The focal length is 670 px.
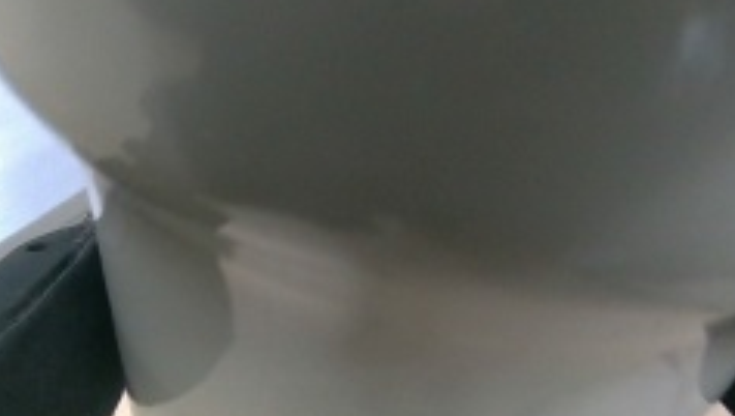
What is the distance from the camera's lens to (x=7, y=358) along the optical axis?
6.4 cm

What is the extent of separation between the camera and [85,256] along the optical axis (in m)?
0.078

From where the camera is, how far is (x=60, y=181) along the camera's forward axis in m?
0.244

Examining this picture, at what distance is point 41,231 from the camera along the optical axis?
0.736 ft
